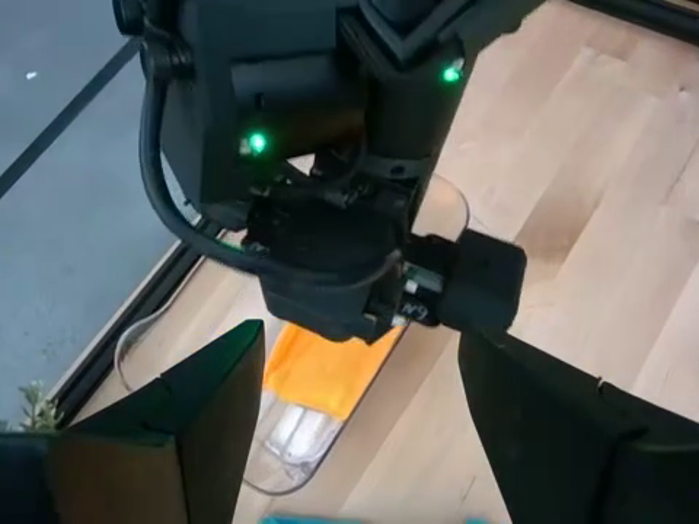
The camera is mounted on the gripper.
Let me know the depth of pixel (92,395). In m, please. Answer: Pixel (92,395) sits about 0.42 m away.
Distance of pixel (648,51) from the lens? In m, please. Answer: 0.52 m.
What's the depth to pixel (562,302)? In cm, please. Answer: Roughly 43 cm.
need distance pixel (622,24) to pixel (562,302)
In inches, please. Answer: Around 13 in, point to point.
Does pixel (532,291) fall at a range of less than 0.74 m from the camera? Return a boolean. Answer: true
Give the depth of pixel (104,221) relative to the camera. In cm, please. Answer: Roughly 141 cm from the viewpoint.
